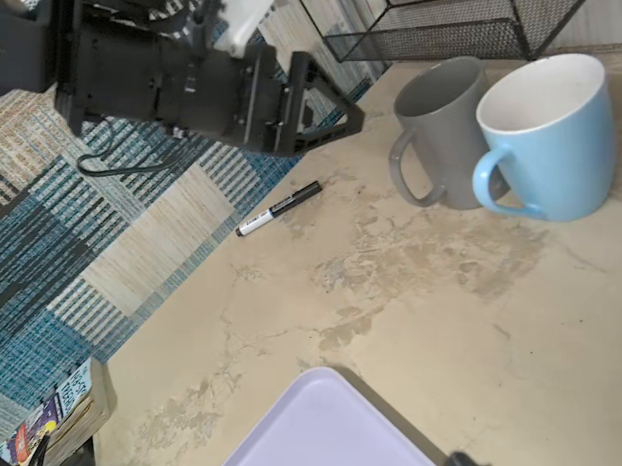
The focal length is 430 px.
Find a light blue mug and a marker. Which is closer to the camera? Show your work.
Light blue mug: pixel (528, 135), depth ≈ 30.4 cm
Marker: pixel (310, 188), depth ≈ 61.7 cm
Compare the depths: 30.4 < 61.7
Answer: light blue mug
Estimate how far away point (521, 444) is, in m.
0.277
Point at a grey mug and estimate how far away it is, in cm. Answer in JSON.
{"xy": [438, 138], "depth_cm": 38.1}
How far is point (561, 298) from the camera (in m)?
0.321
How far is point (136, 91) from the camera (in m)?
0.276
